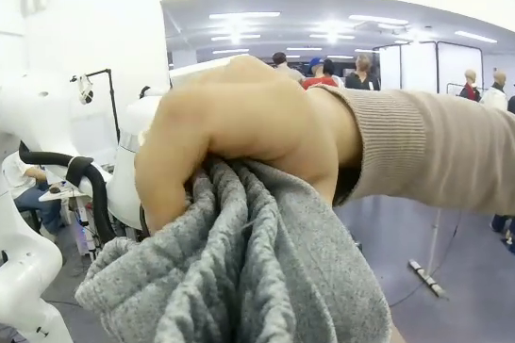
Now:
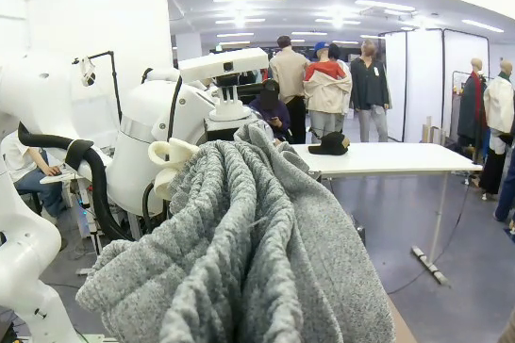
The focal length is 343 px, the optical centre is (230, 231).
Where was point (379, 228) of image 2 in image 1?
[376, 242]
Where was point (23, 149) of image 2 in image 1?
[23, 166]
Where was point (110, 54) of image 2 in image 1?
[108, 72]
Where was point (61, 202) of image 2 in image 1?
[60, 219]
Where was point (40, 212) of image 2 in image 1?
[38, 229]
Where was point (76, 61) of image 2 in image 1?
[74, 79]
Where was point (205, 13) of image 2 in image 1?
[201, 30]
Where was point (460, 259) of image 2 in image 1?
[458, 271]
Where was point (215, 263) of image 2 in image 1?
moved
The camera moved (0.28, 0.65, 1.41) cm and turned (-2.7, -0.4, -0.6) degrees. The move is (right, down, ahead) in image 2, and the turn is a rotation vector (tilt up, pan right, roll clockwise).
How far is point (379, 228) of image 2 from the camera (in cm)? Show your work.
In image 1: (376, 242)
Lens distortion: too large to triangulate
Depth by eye: about 282.8 cm
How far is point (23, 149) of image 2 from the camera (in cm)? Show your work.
In image 1: (23, 166)
Lens distortion: too large to triangulate
Depth by eye: about 238.6 cm
